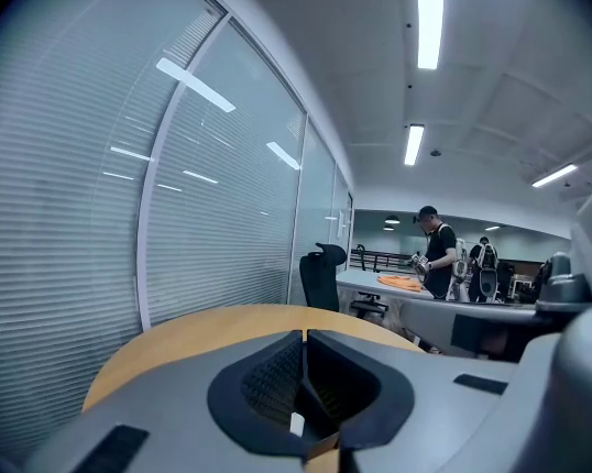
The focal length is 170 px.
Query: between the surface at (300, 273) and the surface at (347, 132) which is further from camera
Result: surface at (347, 132)
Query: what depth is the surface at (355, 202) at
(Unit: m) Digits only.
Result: 4.15
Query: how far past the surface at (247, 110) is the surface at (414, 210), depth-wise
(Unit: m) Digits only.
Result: 2.72
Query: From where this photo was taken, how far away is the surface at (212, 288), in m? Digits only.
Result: 0.70
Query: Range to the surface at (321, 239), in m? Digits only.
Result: 2.00
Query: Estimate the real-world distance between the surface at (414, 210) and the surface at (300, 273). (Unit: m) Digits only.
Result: 3.96
